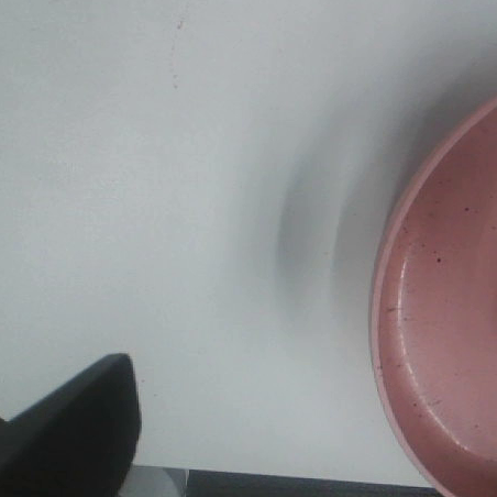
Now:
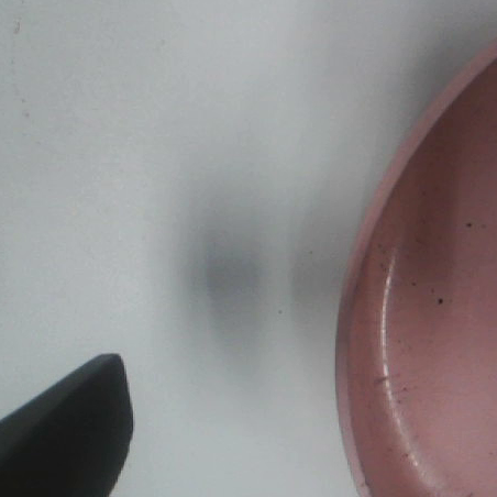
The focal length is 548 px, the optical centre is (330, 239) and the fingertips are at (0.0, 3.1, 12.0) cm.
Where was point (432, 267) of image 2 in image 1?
[437, 235]
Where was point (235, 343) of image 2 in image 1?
[291, 273]
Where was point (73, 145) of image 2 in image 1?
[204, 113]
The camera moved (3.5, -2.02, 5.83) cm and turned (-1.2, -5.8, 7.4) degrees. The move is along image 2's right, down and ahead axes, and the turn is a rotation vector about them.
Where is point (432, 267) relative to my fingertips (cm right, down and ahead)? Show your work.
Same point in image 1: (437, 235)
Lens distortion: small
With the camera's turn undone = (437, 235) rotated by (1.2, 5.8, -7.4) degrees = (494, 206)
Parallax in x = 494 - 432 = 62 px
Pixels from centre = 494 - 330 = 164 px
Depth = (focal length × move right - pixels from centre × move ahead) / parallax = (548 × 3.5 - 164 × 5.83) / 62 = (1918 - 956.12) / 62 = 961.88 / 62 = 15.5 cm
Right of the camera = (x - centre x) × depth / focal length = (432 - 330) × 15.5 / 548 = 2.9 cm
Down from the camera = (y - centre y) × depth / focal length = (267 - 239) × 15.5 / 548 = 0.8 cm
From the fingertips = (right, down, depth) - fingertips = (2.9, 0.8, 15.5) - (0.0, 3.1, 12.0) = (2.9, -2.3, 3.5) cm
Between the fingers? no
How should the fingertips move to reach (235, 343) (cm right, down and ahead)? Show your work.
Same point in image 1: (291, 273)
Lens distortion: small
With the camera's turn undone = (291, 273) rotated by (1.2, 5.8, -7.4) degrees = (350, 263)
Parallax in x = 350 - 235 = 115 px
Pixels from centre = 350 - 330 = 20 px
Depth = (focal length × move right - pixels from centre × move ahead) / parallax = (548 × 3.5 - 20 × 5.83) / 115 = (1918 - 116.6) / 115 = 1801.4 / 115 = 15.7 cm
Right of the camera = (x - centre x) × depth / focal length = (235 - 330) × 15.7 / 548 = -2.7 cm
Down from the camera = (y - centre y) × depth / focal length = (343 - 239) × 15.7 / 548 = 3.0 cm
From the fingertips = (right, down, depth) - fingertips = (-2.7, 3.0, 15.7) - (0.0, 3.1, 12.0) = (-2.7, -0.1, 3.7) cm
Between the fingers? no
